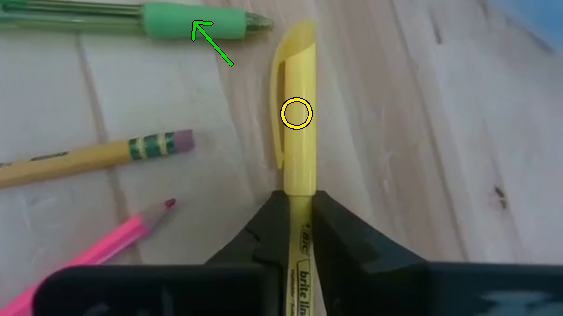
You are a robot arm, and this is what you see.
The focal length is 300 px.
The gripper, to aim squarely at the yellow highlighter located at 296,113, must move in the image up.
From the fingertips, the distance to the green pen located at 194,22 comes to 0.07 meters.
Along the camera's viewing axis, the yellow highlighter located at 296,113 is 0.10 meters out.
